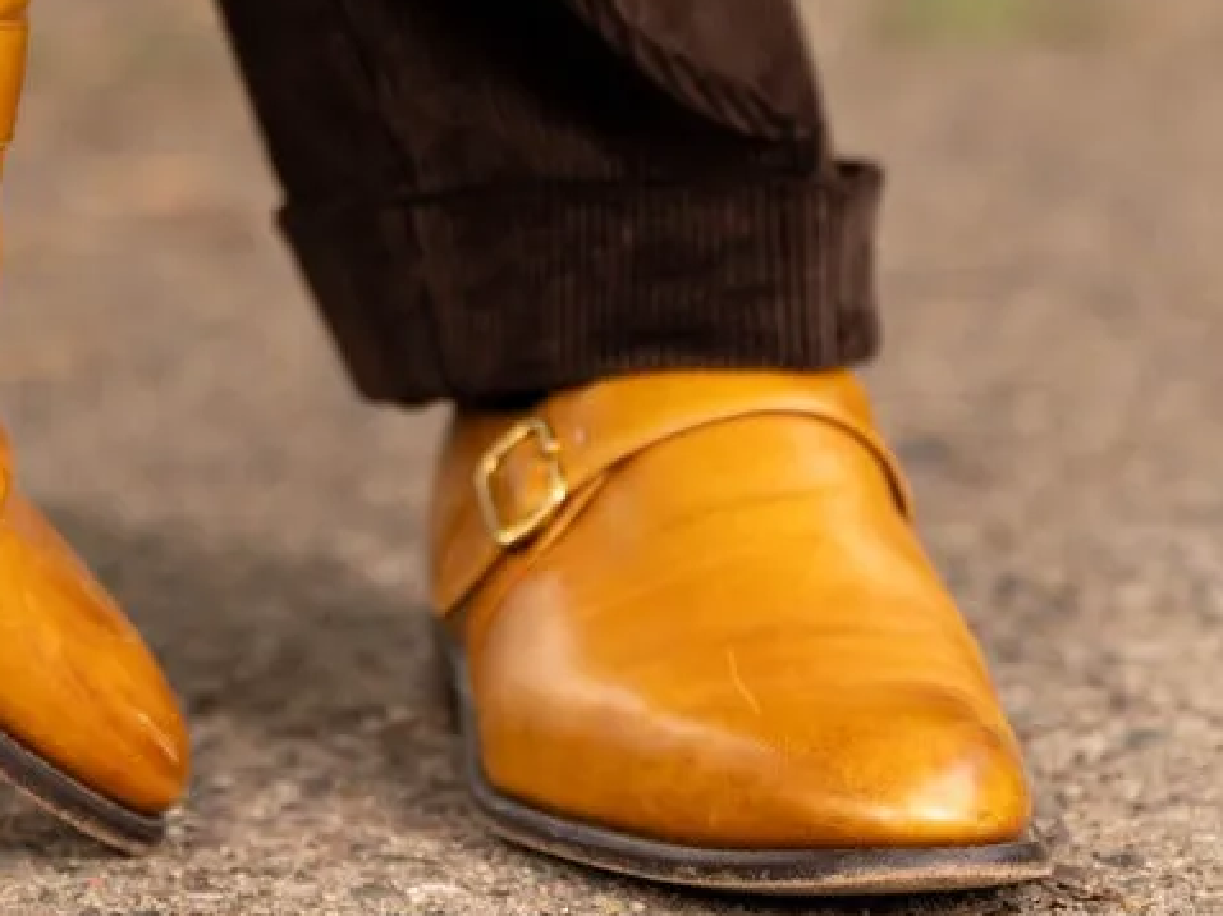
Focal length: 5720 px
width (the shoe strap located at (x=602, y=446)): 1.9 centimetres
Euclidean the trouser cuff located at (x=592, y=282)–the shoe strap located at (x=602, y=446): 3.3 centimetres
